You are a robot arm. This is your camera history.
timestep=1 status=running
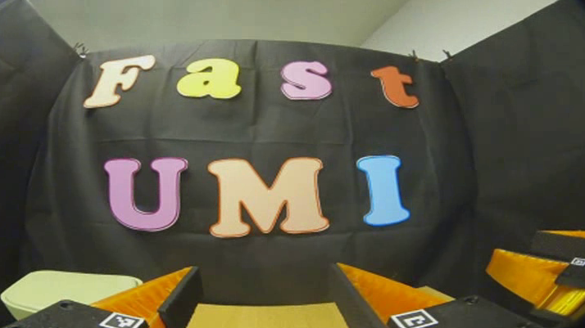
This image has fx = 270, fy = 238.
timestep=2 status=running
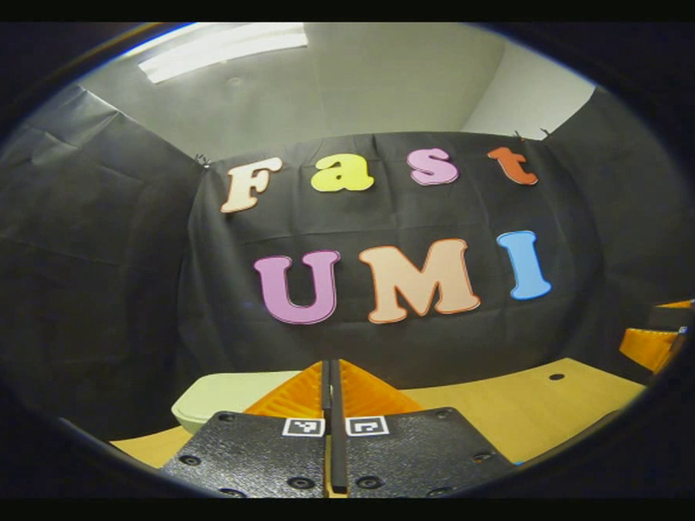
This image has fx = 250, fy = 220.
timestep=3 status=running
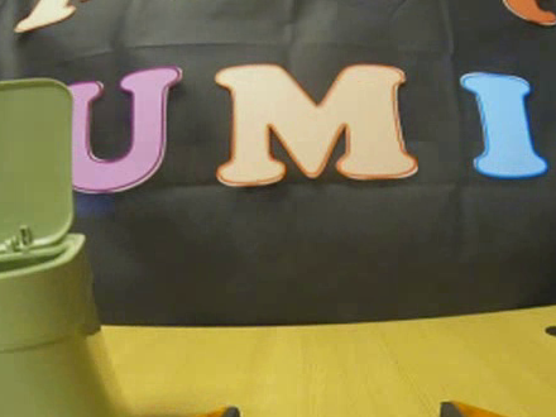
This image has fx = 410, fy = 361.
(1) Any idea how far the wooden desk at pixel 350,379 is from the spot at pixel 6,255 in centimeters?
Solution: I get 46.1 centimeters.
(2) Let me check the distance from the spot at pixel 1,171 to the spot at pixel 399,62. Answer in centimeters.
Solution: Somewhere around 64.4 centimeters.
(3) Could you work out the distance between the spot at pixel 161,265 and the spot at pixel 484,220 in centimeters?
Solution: Looks like 60.7 centimeters.
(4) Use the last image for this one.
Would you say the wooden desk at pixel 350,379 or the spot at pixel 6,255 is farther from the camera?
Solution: It would be the wooden desk at pixel 350,379.
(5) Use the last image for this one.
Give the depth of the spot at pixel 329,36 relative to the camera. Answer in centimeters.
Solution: Roughly 67.9 centimeters.
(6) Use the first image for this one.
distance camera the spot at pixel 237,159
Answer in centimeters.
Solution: I'd estimate 74.0 centimeters.
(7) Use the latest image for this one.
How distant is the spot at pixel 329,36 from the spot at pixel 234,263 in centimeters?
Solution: Just about 50.9 centimeters.
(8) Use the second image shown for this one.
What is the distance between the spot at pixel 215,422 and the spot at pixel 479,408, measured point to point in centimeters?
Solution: Looks like 77.0 centimeters.
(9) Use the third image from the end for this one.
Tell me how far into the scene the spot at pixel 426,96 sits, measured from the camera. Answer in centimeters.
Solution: Looks like 78.7 centimeters.
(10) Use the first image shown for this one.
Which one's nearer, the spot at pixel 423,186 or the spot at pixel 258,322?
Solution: Looks like the spot at pixel 258,322.
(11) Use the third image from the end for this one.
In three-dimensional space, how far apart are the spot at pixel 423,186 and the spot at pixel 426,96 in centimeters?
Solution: 35.4 centimeters
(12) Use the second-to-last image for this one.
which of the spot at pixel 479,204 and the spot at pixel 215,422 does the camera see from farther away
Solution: The farther one is the spot at pixel 479,204.
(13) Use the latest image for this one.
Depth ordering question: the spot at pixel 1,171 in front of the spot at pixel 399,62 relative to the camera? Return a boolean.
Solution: true
